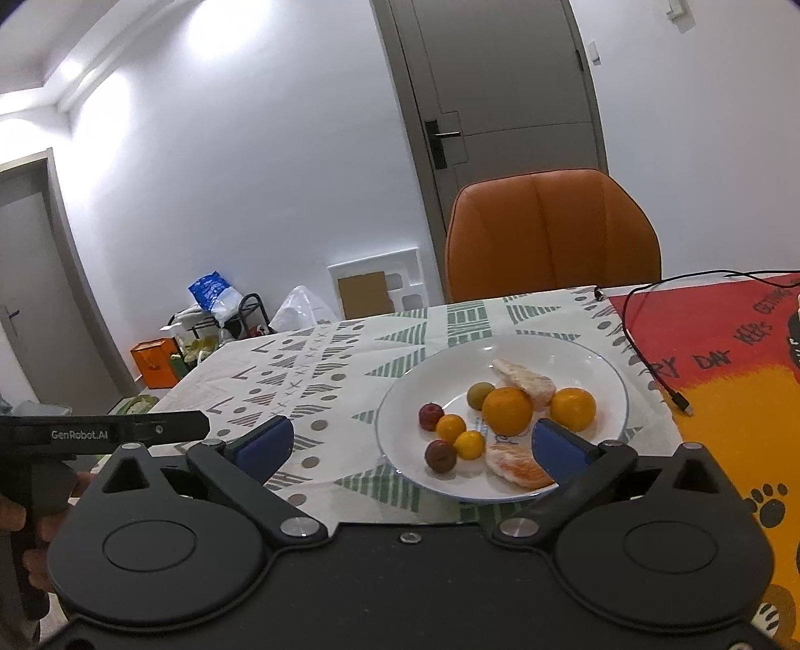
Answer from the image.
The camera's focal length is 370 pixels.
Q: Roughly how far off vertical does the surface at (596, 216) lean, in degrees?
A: 19
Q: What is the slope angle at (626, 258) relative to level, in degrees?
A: 74
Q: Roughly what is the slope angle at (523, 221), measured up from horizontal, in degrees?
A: 70
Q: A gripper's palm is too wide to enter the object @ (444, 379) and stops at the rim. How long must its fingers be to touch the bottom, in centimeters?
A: 3
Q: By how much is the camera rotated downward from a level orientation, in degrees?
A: 25
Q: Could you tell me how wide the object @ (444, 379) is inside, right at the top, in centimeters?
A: 19
